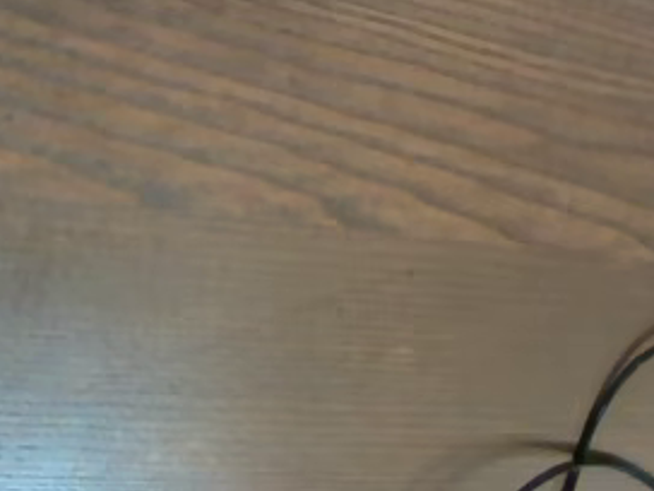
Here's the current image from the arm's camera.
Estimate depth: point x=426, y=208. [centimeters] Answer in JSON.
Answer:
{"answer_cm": 35.9}
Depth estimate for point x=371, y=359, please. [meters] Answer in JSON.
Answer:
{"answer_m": 0.354}
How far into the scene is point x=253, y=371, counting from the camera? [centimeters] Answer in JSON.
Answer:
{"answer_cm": 33.0}
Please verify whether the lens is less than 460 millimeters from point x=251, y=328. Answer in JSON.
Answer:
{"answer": true}
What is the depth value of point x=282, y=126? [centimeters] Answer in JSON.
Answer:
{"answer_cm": 32.7}
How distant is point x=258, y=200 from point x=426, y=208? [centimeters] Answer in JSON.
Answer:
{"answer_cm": 8.1}
